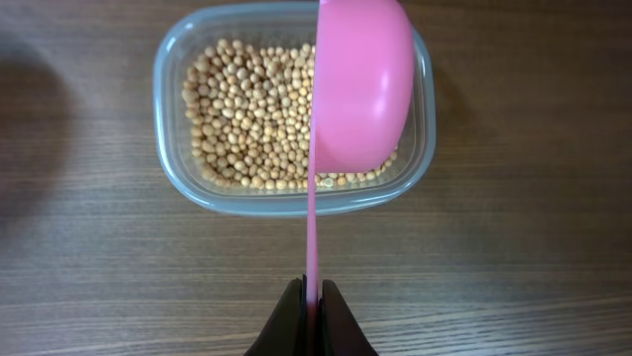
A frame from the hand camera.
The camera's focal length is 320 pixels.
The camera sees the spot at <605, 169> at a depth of 28.5 centimetres.
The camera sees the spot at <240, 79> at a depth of 20.9 centimetres.
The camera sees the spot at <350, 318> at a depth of 6.9 centimetres.
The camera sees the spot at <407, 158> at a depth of 20.2 centimetres.
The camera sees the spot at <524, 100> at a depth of 27.7 centimetres.
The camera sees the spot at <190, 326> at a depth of 24.5 centimetres.
